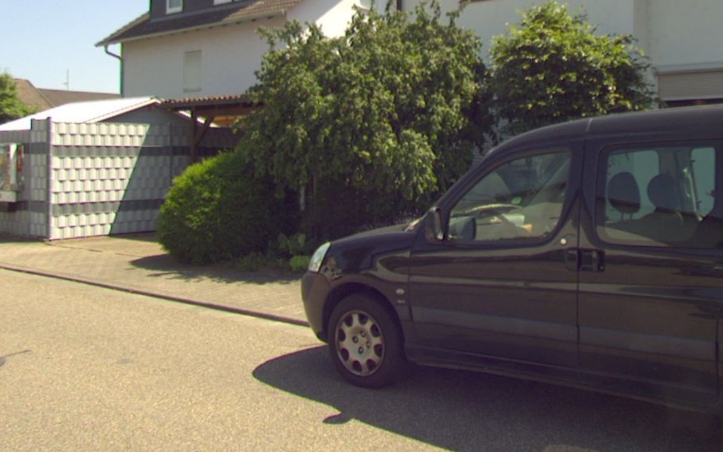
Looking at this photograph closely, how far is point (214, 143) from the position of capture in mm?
16582

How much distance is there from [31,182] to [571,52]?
9652 millimetres

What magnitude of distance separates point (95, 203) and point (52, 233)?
964 mm

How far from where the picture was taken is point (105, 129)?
14.6m

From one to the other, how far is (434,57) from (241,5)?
1738cm

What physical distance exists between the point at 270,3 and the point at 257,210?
52.9ft

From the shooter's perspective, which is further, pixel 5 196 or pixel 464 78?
pixel 5 196

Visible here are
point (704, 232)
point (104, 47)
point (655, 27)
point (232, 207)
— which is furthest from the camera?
point (104, 47)

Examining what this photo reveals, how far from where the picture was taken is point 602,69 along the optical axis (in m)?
9.69

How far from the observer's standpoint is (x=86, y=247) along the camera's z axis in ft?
45.2

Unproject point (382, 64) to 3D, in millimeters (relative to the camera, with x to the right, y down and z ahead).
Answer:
(275, -2025, 10088)

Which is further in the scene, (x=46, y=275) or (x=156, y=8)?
(x=156, y=8)

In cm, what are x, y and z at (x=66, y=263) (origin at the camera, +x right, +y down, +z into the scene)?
(-424, 49, 1170)

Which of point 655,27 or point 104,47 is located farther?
point 104,47

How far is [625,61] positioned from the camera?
9.74 m

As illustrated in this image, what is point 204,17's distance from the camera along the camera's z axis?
27.2 meters

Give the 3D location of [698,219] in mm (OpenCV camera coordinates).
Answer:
(1639, -35, 3857)

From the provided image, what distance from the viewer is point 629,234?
164 inches

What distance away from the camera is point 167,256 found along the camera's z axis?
1212 centimetres

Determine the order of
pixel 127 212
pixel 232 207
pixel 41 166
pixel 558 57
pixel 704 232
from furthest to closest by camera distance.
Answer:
pixel 127 212, pixel 41 166, pixel 232 207, pixel 558 57, pixel 704 232

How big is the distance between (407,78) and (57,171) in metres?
7.04

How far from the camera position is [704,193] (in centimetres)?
392

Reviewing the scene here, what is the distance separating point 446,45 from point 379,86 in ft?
5.36
